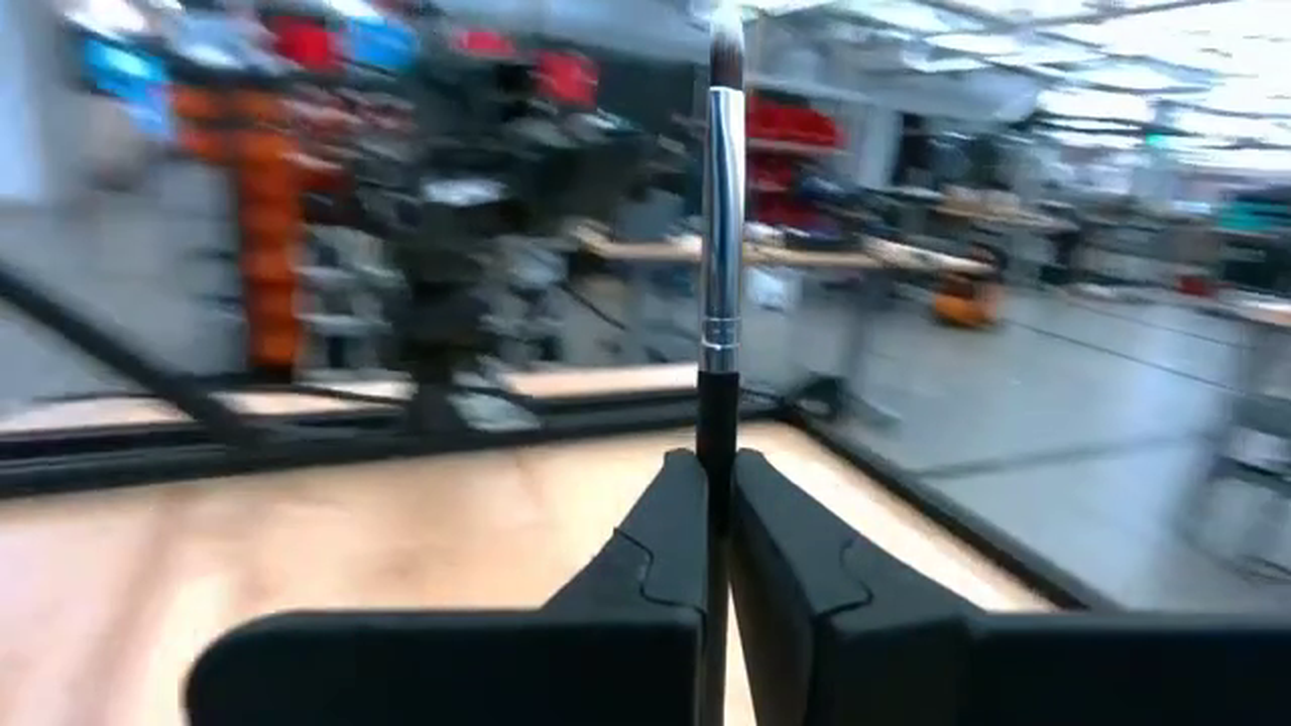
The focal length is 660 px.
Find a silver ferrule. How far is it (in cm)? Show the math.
Pixel: (723, 150)
Endpoints: (718, 372), (728, 88)
Size in pixels = √((728 − 718)² + (372 − 88)²) = 284 px
Physical size ≈ 4.1 cm
Depth = focal length × physical size / size in pixels = 660 × 4.1 / 284 = 9.5 cm
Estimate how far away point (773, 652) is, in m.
0.07
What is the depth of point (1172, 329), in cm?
477.5
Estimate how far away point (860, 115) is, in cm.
508.8
